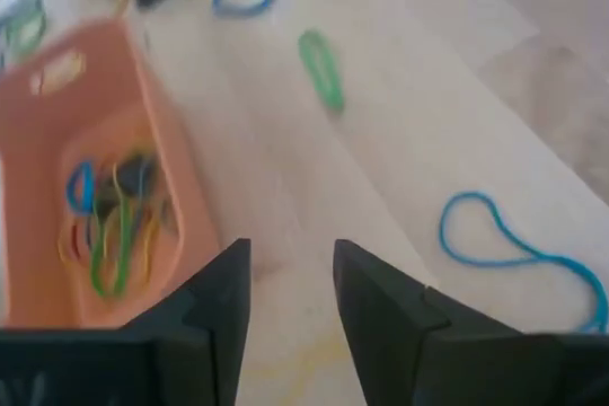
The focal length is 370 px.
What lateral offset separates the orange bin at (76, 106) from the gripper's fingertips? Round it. left: 16 cm
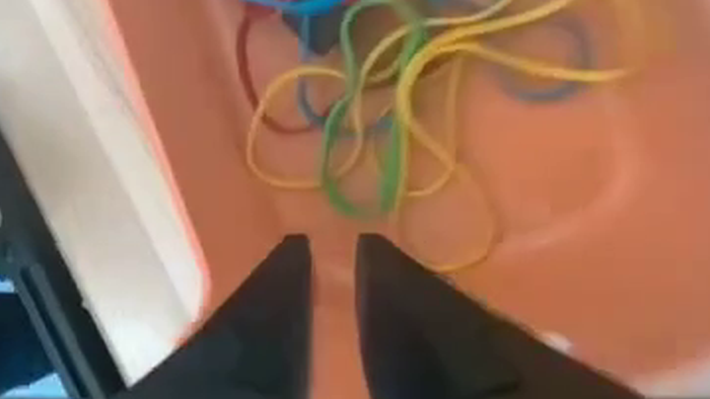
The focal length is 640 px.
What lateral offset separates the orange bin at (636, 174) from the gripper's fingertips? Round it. right: 10 cm
